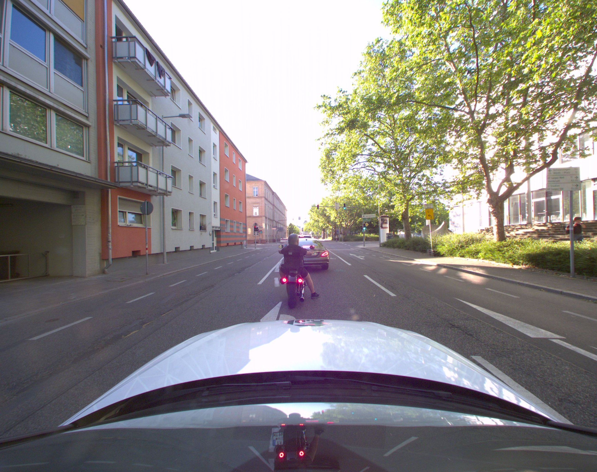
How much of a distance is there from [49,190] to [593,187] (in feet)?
107

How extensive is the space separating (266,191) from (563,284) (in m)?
49.1

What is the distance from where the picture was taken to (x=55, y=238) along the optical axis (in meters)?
9.07

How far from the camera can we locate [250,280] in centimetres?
790

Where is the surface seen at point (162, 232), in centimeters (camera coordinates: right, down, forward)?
(-831, -13, 1321)

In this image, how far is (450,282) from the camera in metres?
7.22

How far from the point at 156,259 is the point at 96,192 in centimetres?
481

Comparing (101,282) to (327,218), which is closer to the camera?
(101,282)

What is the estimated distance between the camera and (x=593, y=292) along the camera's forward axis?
5.58m

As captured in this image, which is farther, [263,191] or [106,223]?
[263,191]

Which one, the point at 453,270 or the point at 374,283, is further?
the point at 453,270

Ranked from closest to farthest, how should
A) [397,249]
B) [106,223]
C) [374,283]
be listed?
1. [374,283]
2. [106,223]
3. [397,249]

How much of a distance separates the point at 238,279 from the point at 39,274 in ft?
27.4

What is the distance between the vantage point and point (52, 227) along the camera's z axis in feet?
29.8

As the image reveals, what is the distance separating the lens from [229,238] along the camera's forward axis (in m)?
24.7

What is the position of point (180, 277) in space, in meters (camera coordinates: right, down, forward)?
(-5.10, 1.75, 9.36)

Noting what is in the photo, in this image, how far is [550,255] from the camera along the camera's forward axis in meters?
8.23

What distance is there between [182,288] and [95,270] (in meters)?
5.06

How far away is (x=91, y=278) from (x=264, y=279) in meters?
6.83

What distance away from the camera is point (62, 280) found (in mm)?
8125

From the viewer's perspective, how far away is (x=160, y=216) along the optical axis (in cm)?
1306

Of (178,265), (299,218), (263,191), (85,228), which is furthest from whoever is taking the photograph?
(299,218)

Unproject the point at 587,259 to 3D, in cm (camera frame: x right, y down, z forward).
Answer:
(906, 77, 710)
